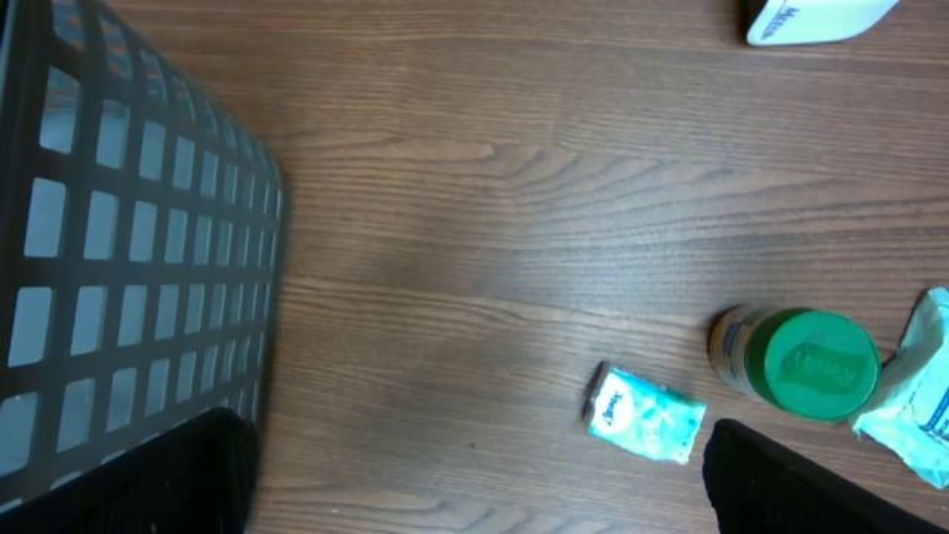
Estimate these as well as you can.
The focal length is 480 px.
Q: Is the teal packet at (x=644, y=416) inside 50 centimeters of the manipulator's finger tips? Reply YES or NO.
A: YES
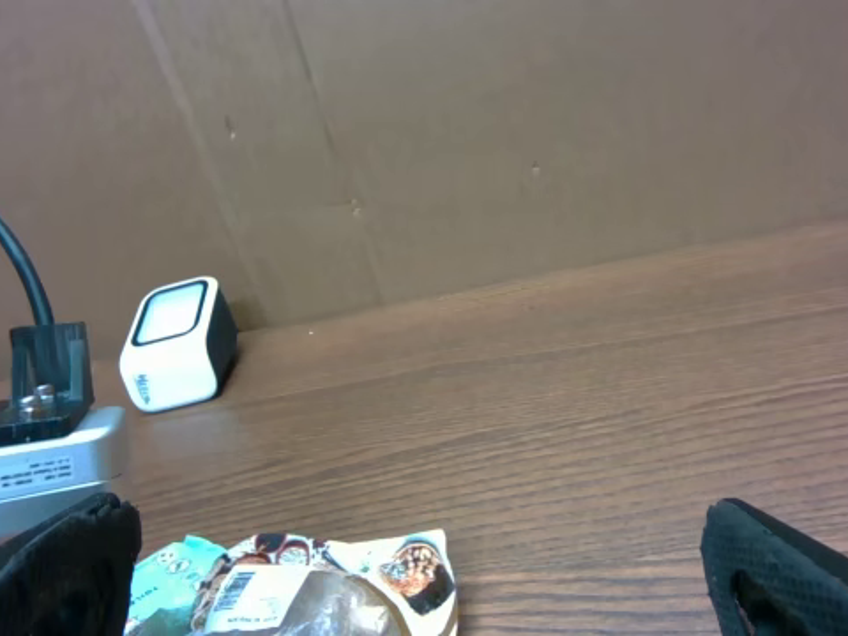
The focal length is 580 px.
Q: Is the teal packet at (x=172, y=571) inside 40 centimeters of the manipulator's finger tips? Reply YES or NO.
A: YES
